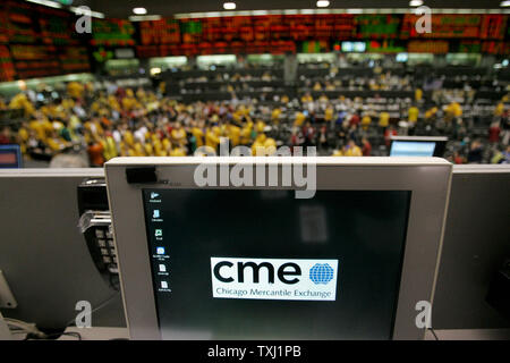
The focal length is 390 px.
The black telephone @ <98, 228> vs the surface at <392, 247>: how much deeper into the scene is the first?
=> 10.3 cm
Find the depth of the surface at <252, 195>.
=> 46.9 cm
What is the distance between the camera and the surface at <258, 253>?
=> 49.5 cm
